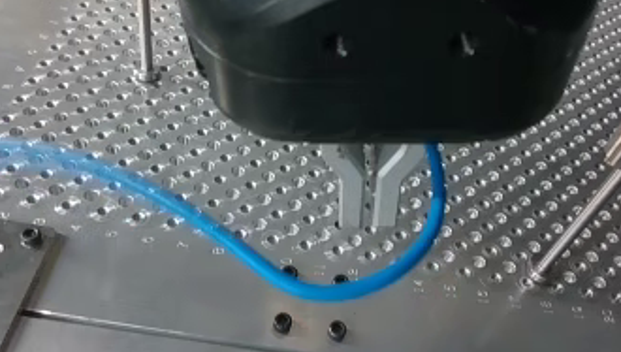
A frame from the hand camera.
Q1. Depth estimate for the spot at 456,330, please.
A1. The spot at 456,330 sits about 32.4 cm away.

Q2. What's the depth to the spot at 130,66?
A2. About 43.0 cm.

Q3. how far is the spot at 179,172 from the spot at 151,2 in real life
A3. Best guess: 19.4 cm.

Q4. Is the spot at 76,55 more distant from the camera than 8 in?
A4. Yes

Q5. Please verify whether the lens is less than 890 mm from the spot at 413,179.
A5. Yes

